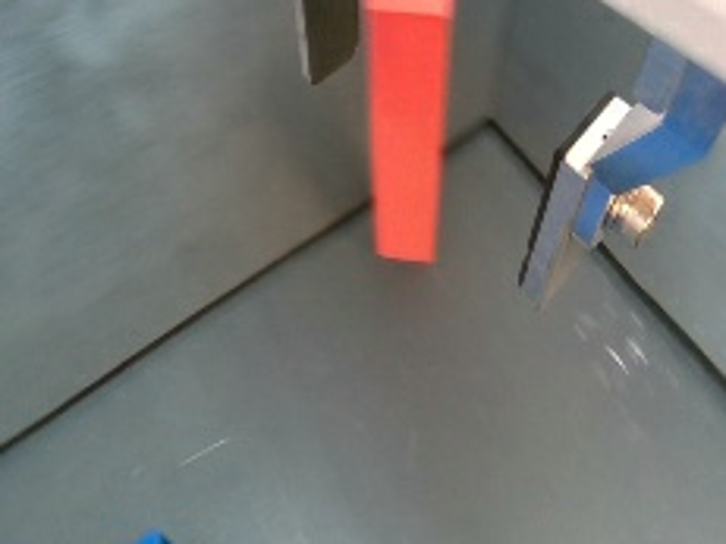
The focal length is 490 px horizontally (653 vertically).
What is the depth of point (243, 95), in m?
0.329
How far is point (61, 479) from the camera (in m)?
0.287
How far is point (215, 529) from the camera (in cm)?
27.4
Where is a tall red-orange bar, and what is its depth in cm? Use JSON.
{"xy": [410, 14], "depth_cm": 23.9}
